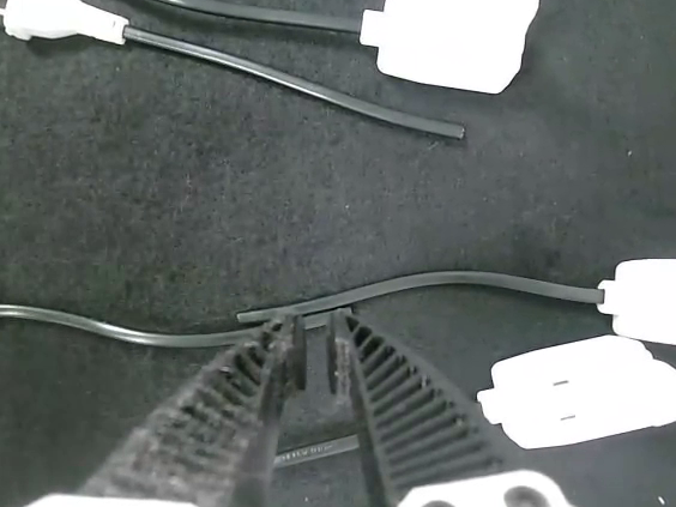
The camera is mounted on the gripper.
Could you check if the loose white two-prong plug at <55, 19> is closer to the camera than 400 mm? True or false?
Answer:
True.
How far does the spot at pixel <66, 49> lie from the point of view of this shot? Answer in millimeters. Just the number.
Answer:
208
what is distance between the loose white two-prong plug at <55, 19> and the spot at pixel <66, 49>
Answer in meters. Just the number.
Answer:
0.012
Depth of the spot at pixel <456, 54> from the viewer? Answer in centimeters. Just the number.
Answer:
18.9
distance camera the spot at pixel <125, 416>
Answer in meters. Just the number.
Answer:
0.197
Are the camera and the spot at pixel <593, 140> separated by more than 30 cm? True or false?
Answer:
False.
